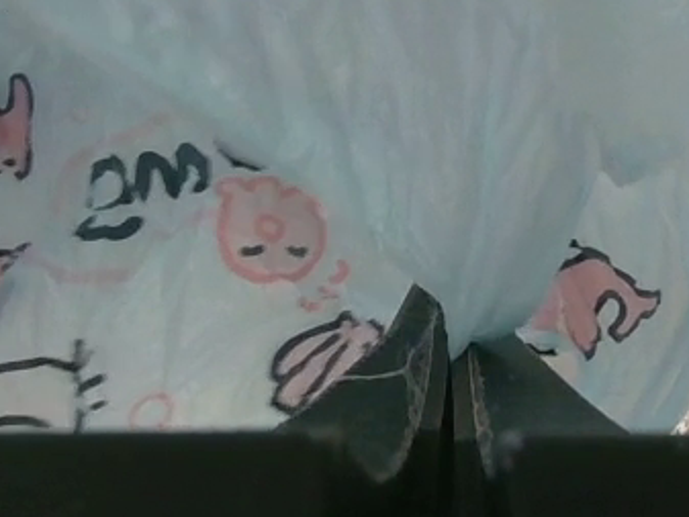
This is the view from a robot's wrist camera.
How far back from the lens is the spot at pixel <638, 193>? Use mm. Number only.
234
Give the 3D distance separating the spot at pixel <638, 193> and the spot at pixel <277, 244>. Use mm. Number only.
110
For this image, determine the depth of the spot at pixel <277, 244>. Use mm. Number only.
242
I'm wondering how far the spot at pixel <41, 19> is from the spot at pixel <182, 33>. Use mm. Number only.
45
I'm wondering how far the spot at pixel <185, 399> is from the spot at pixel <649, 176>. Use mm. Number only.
154
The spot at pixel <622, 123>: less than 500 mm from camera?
Yep.
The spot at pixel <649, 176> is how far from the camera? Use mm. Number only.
234
